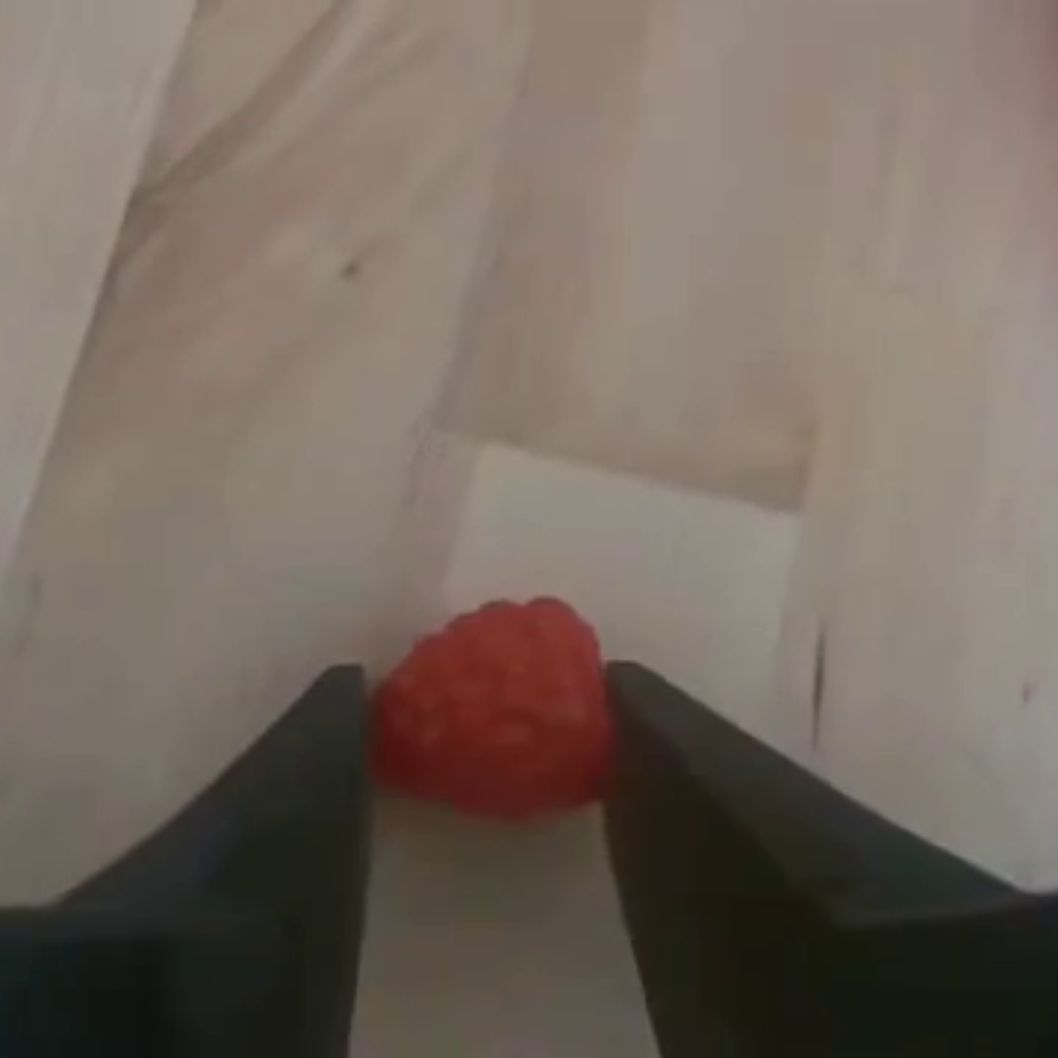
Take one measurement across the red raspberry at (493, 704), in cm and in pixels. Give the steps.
Actual size ≈ 2.2 cm
Edges: (493, 602), (493, 817)
Apparent size = 817 - 602 = 215 px
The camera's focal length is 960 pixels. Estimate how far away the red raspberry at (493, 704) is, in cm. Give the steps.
Depth = focal length × actual size / apparent size = 960 × 2.2 / 215 = 9.8 cm
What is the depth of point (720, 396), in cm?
11.7
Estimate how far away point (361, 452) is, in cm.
11.5
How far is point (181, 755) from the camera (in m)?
0.11
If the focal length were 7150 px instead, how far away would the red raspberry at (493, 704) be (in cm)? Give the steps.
Depth = focal length × actual size / apparent size = 7150 × 2.2 / 215 = 73.2 cm
